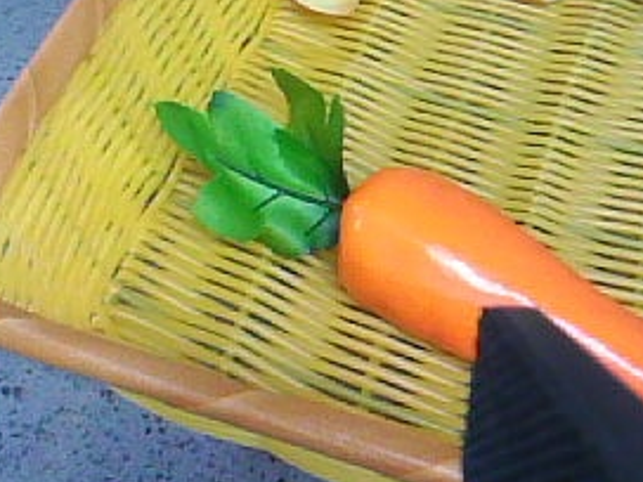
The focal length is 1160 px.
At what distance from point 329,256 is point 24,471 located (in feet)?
0.339

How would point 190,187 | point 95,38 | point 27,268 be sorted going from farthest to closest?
point 190,187, point 95,38, point 27,268

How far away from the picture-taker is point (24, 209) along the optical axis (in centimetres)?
28.7

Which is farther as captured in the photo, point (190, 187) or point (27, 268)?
point (190, 187)

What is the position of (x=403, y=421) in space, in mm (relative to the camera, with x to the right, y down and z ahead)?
(21, 47, 315)

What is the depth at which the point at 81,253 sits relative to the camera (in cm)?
31.1

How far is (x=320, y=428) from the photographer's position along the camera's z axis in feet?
0.782

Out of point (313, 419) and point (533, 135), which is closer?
point (313, 419)

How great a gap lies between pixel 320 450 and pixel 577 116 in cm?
20.0

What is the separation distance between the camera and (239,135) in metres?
0.336

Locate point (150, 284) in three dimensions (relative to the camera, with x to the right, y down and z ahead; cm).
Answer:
(-4.8, 1.2, 32.9)

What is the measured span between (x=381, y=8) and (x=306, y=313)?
0.462 ft

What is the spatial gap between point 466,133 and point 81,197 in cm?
14.0

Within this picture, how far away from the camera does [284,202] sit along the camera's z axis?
1.100 feet

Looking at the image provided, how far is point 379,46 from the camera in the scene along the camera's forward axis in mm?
411

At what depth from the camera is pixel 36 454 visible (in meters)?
0.316

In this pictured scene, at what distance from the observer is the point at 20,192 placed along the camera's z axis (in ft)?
0.935

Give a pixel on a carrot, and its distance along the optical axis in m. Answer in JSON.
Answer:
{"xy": [443, 249], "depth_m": 0.314}
